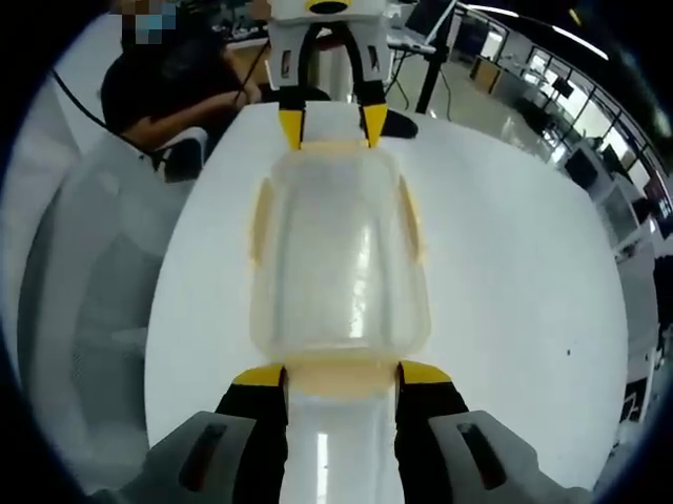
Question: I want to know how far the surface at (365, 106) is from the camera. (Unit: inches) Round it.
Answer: Approximately 6 inches

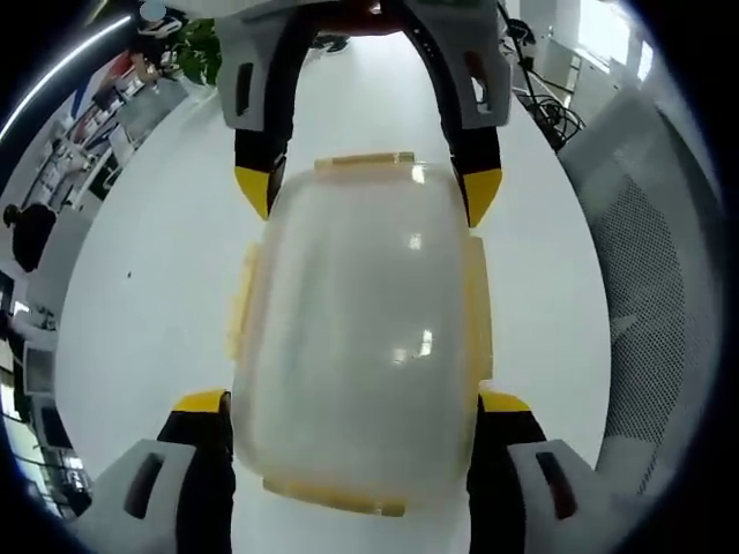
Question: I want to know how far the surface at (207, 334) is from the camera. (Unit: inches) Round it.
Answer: Approximately 8 inches

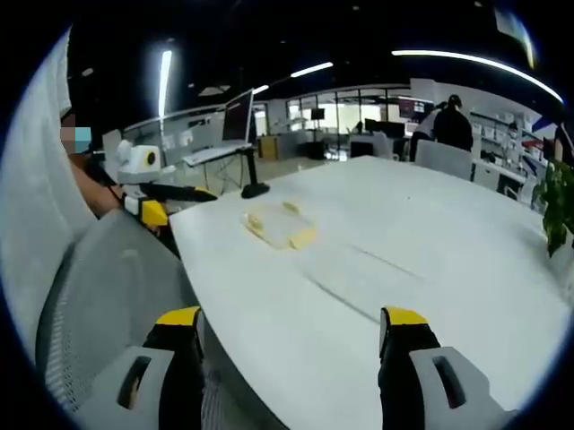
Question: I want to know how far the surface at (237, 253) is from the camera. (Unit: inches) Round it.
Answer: Approximately 14 inches

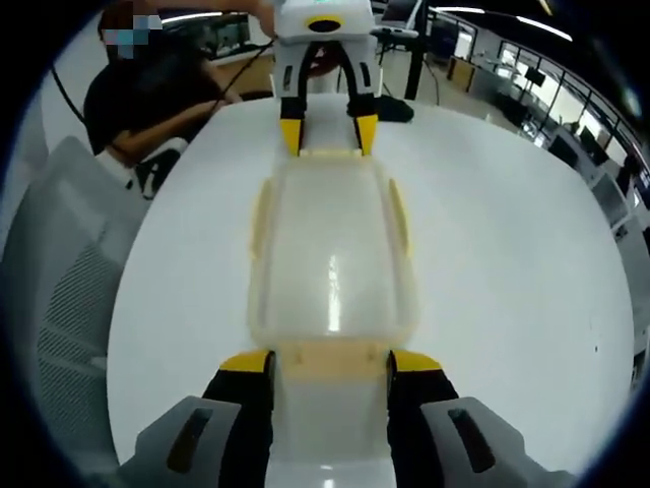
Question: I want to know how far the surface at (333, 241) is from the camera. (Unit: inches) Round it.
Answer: Approximately 6 inches

